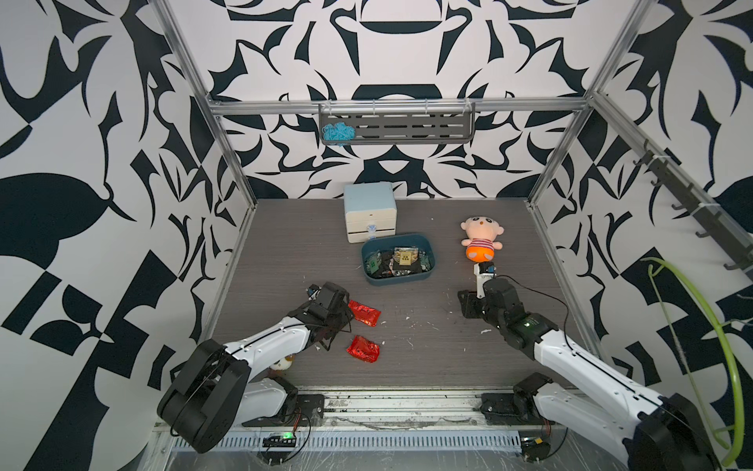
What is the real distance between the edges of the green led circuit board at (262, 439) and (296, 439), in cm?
8.3
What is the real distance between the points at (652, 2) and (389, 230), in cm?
90.3
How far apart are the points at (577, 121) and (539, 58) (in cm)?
26.0
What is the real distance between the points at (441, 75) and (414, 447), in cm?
99.8
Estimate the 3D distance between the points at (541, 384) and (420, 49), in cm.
89.2
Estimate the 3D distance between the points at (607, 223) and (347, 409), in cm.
89.7
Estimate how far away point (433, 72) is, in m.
0.88
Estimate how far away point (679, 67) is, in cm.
68.2
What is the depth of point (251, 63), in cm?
85.3
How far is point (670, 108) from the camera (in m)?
0.70
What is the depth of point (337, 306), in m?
0.72
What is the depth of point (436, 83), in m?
0.91
